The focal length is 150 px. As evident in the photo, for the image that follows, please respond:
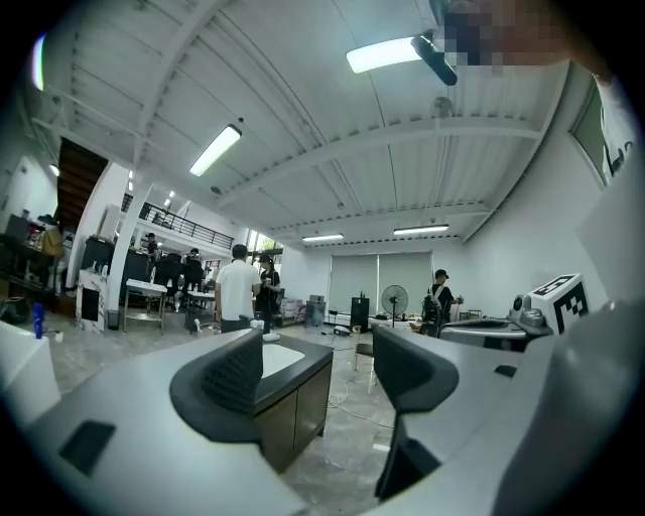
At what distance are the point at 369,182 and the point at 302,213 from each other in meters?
1.911

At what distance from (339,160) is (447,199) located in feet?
8.129

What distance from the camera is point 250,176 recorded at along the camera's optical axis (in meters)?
2.627

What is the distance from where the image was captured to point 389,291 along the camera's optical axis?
4325mm

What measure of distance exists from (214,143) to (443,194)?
3.982m

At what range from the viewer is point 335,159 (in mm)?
2142

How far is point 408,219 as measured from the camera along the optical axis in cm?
320.3

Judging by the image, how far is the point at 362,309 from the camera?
15.560 feet

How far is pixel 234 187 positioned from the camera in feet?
9.608

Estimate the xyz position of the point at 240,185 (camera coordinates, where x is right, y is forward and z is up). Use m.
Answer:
(-1.672, 2.802, 1.436)

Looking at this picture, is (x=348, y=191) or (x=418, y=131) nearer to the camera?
(x=418, y=131)

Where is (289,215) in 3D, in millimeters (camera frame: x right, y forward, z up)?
(-859, 4068, 1095)

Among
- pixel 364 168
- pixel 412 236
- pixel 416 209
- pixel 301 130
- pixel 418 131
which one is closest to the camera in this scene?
pixel 418 131

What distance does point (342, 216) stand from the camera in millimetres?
3870

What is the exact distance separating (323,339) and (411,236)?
13.740 ft

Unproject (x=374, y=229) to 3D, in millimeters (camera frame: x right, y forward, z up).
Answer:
(1588, 4393, 772)

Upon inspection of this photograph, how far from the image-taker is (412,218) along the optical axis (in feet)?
10.322

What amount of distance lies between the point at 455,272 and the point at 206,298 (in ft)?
23.154

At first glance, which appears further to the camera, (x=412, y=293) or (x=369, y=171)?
(x=412, y=293)

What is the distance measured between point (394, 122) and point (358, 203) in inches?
74.72

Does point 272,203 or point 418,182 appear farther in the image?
point 272,203

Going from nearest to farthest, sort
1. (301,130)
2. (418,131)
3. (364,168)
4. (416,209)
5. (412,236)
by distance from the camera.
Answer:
(418,131), (301,130), (364,168), (416,209), (412,236)

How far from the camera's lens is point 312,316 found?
16.924ft
